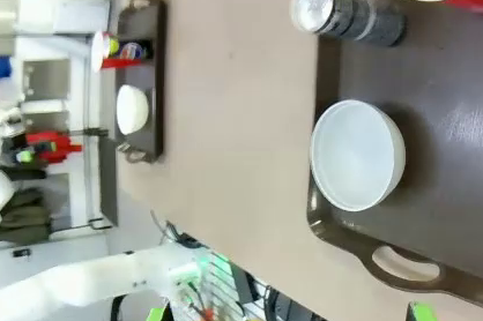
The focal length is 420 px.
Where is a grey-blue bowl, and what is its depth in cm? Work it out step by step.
Pixel: (357, 156)
Edges: (357, 101), (357, 211)
Span in the image = 211 - 101 = 110 px
True span ≈ 11.2 cm
Depth = focal length * true span / span in the image = 420 * 11.2 / 110 = 42.8 cm
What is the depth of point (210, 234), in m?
0.79
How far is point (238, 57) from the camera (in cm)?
64.6
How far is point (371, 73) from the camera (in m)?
0.45
